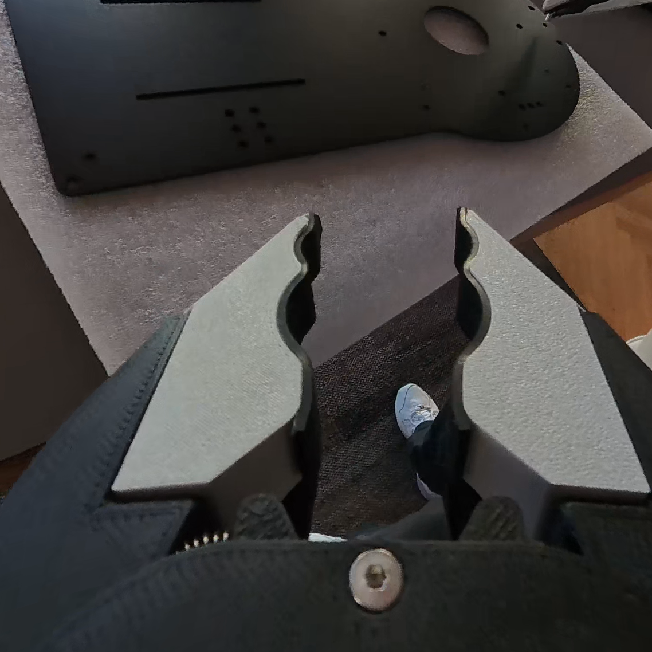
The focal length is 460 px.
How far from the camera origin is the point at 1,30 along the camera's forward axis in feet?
0.578

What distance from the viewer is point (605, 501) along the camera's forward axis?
6.1cm

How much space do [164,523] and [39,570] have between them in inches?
0.54

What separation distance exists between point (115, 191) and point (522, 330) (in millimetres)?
141

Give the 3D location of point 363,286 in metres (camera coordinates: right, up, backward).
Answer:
(0.016, 0.016, -0.169)

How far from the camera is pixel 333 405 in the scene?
124.0 centimetres

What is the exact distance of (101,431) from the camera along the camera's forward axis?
0.261 feet

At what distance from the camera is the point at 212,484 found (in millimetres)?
70

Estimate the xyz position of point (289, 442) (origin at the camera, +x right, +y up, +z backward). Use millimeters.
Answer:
(-4, -17, -75)

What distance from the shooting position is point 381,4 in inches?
8.85

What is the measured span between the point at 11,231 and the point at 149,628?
13.8cm

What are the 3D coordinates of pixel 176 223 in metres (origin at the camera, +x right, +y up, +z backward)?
(-0.048, 0.036, -0.163)

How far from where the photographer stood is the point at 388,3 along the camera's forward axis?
22.6 cm

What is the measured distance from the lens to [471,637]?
49mm

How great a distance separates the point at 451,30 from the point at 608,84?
0.382 feet

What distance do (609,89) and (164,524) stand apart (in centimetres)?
32.6

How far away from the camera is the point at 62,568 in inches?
2.57
